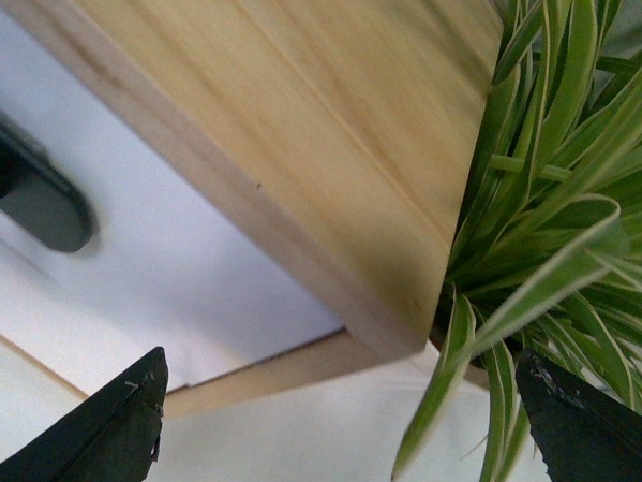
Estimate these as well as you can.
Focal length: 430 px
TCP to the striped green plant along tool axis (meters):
0.017
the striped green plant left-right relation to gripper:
right
